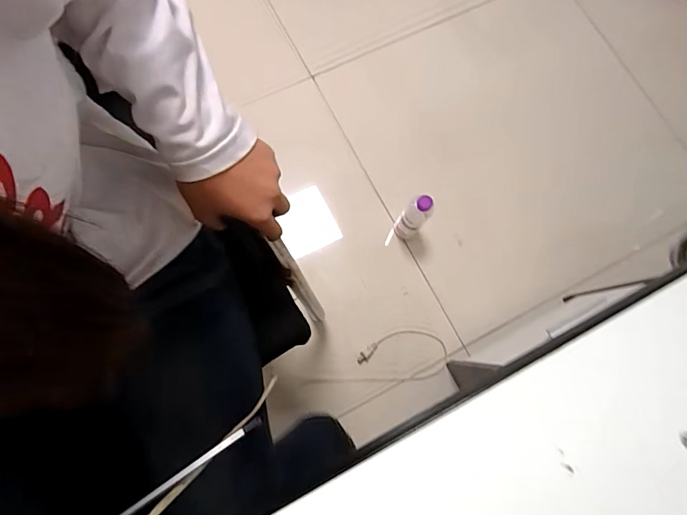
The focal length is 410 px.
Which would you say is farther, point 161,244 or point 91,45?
point 161,244

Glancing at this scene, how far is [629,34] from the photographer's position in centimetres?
126.8

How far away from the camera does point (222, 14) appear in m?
1.12

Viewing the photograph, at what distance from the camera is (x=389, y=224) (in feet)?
3.37

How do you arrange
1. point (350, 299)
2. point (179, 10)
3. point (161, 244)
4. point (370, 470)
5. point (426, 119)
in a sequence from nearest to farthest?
point (370, 470) < point (179, 10) < point (161, 244) < point (350, 299) < point (426, 119)

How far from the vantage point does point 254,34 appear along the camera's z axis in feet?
3.57

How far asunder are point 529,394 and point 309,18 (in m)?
1.14

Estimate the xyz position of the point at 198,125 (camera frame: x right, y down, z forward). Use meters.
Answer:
(-0.108, -0.098, 0.305)

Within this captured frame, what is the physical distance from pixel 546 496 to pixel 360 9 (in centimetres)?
120.8

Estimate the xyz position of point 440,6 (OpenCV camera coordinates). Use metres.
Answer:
(0.266, -0.688, 1.126)

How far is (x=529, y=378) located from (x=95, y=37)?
0.33 meters

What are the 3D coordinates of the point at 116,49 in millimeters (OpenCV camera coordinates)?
(-146, -134, 264)

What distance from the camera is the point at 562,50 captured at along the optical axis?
1249 mm

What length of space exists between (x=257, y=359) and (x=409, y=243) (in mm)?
630

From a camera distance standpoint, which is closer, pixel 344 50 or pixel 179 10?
pixel 179 10

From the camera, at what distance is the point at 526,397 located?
220mm

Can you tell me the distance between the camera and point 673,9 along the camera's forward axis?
118.9 centimetres

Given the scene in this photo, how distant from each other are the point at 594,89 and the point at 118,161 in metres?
1.42

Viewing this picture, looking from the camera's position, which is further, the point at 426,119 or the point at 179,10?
the point at 426,119

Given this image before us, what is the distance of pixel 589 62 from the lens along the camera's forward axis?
1248mm

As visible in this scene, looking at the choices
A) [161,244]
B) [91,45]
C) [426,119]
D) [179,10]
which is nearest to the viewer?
[91,45]

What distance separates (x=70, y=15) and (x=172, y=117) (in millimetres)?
81

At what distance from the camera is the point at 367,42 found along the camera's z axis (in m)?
1.08
